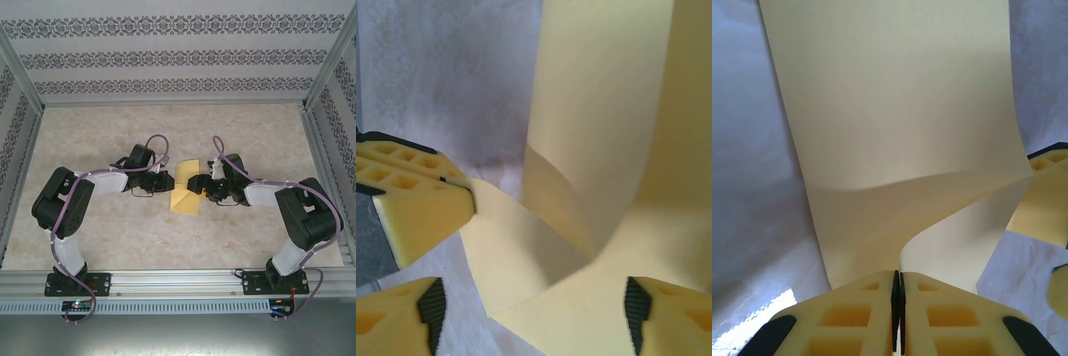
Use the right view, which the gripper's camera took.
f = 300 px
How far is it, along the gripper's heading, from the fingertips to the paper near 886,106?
In the pointing direction, the distance still to close between the jaws and the paper near 886,106 is 6.1 cm.
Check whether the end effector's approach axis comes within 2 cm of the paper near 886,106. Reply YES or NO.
NO
